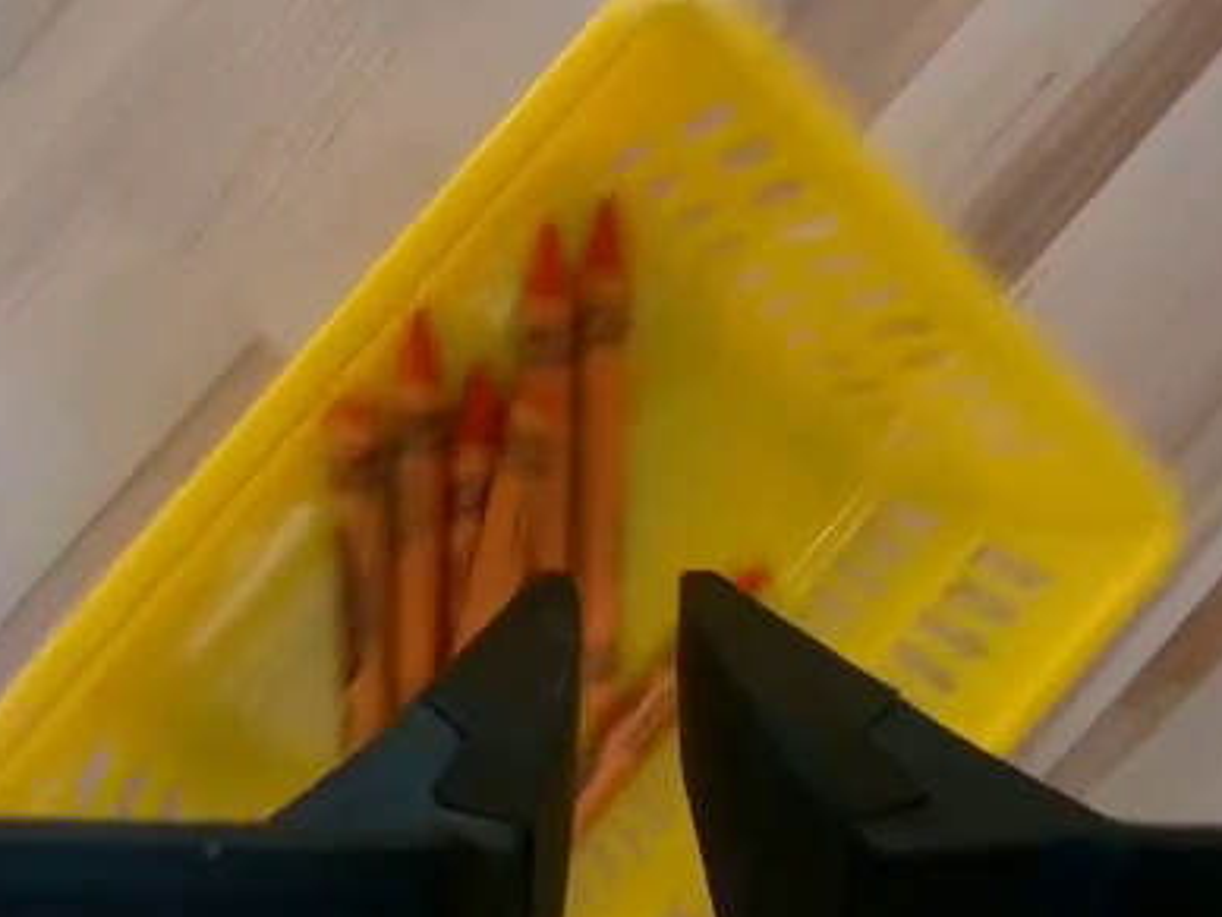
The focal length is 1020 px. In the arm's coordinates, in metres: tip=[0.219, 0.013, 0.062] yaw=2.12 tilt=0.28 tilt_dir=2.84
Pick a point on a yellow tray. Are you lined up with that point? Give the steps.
Yellow tray: pixel (911, 411)
Spot straight below the gripper: (514, 492)
Offset right in the image ≈ 0.064 m
Offset up in the image ≈ 0.015 m
Image right, in the arm's axes = (cos(yaw), sin(yaw)) = (cos(2.12), sin(2.12)) = (-0.522, 0.853)
Image up, in the arm's axes = (-sin(yaw), cos(yaw)) = (-0.853, -0.522)
Move = offset right × image right + offset up × image up = 0.064 × (-0.522, 0.853) + 0.015 × (-0.853, -0.522) = (-0.046, 0.047) m
New position = tip + move = (0.219, 0.013) + (-0.046, 0.047) = (0.173, 0.060) m
Length of the move = √((-0.046)² + 0.047²) = 0.066 m
Lined up (within 0.02 m)? 0.066 ≥ 0.02, so no
